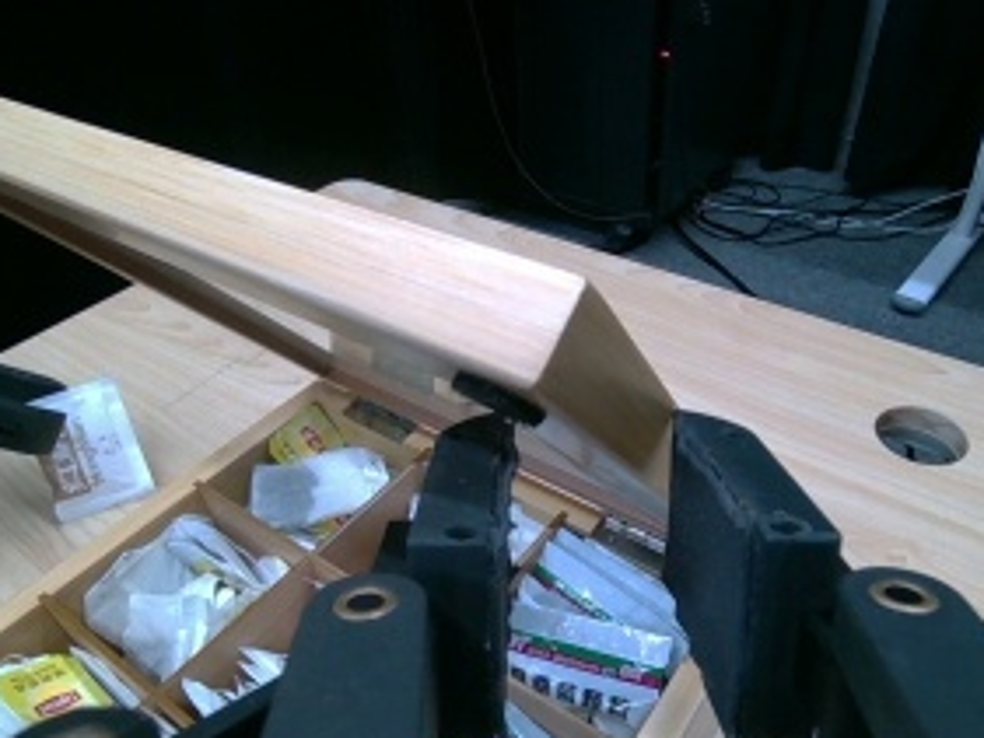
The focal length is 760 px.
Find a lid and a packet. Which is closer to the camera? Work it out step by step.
Lid: at (432, 306), depth: about 8.4 cm
Packet: at (99, 473), depth: about 39.7 cm
Depths: 8.4 < 39.7
Closer: lid
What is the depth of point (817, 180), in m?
2.23
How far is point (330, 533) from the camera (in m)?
0.32
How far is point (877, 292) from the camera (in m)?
1.75
